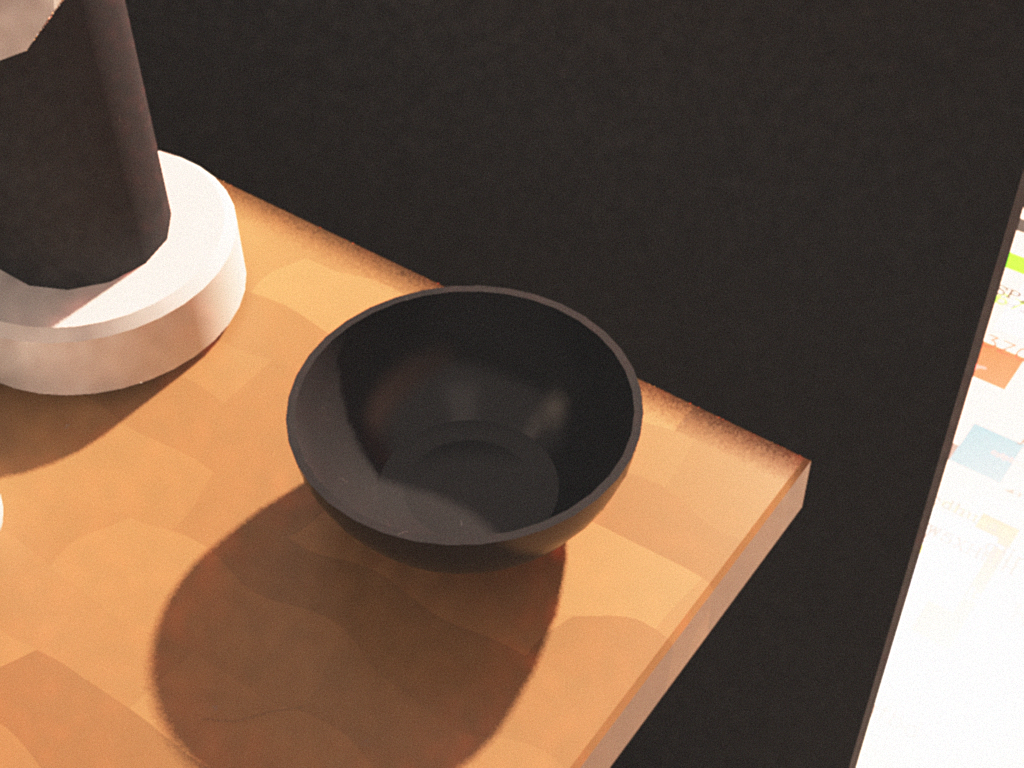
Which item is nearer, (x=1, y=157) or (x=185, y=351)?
(x=1, y=157)

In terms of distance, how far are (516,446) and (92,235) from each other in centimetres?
17.2

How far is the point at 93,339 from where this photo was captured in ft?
1.783

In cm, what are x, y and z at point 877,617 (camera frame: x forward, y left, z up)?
(81.9, -20.0, -12.8)

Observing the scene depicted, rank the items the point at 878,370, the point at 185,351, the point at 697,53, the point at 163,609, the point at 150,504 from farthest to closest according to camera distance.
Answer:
the point at 878,370
the point at 697,53
the point at 185,351
the point at 150,504
the point at 163,609

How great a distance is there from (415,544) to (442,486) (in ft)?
0.232

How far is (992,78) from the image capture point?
57.9 cm

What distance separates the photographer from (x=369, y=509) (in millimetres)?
515

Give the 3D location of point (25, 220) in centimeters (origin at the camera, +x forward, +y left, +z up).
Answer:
(53.4, 17.4, 5.8)

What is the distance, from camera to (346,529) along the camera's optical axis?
477mm

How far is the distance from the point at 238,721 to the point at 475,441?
0.441 ft

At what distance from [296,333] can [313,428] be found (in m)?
0.087

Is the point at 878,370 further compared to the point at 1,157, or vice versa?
the point at 878,370

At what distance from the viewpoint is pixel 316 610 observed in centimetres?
49.6

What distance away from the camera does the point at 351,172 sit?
2.817ft

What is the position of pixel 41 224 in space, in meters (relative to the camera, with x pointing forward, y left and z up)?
(0.534, 0.168, 0.057)

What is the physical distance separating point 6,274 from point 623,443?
0.798ft

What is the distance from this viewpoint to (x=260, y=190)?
925mm

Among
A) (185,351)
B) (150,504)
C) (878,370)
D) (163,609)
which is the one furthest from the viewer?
(878,370)

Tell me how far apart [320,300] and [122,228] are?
0.088 meters

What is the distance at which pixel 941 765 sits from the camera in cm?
112.4

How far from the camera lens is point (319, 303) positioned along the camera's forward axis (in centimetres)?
60.1
